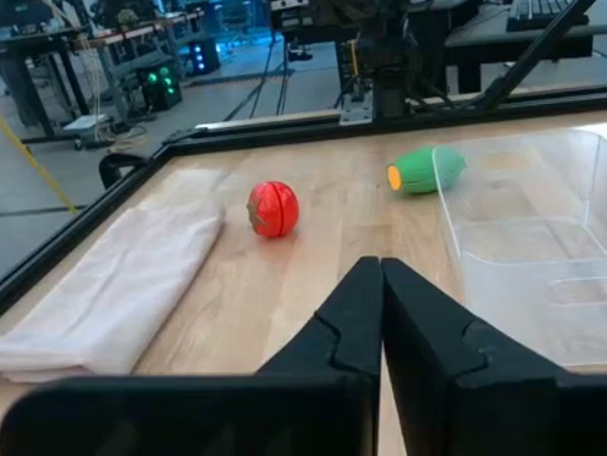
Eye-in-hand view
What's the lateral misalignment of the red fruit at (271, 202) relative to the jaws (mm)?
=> 77 mm left
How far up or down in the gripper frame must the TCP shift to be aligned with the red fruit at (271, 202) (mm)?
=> 97 mm down
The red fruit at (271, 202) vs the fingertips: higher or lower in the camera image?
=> higher
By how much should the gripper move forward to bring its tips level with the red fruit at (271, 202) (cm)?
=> 32.0 cm
